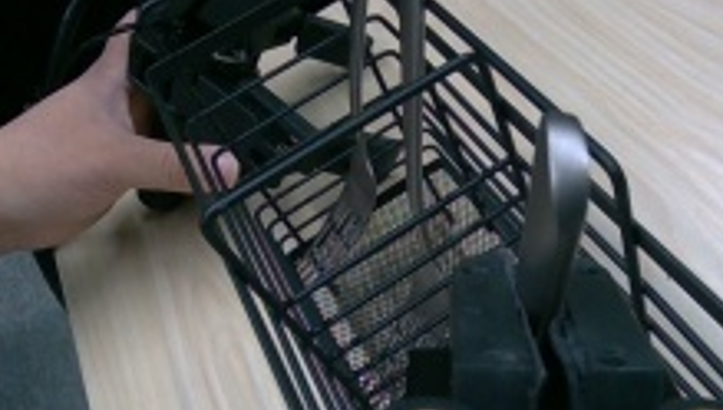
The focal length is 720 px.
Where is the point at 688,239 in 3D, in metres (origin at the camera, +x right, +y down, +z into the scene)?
(0.133, 0.014, 0.278)

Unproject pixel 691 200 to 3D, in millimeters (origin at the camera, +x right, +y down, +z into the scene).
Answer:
(139, -3, 289)

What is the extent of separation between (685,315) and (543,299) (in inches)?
7.81

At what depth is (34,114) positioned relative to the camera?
34.5 cm

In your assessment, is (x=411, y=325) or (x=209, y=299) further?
(x=209, y=299)

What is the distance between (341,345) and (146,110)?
0.481ft

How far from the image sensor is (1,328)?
4.783 ft

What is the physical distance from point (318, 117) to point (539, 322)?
13.57 inches

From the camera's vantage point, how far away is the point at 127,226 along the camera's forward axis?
16.65 inches

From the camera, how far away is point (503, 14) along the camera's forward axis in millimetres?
417

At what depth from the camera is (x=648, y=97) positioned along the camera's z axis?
33.4 centimetres

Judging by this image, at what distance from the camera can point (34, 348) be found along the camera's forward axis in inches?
54.76

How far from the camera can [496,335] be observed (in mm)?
82

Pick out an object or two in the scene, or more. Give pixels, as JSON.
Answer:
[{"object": "utensil", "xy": [559, 190]}, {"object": "black wire cutlery basket", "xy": [424, 219]}]

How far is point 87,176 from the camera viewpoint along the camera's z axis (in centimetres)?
33.5

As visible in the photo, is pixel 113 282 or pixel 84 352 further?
pixel 113 282

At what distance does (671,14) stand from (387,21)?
0.541 feet

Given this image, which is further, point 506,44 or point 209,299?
point 506,44
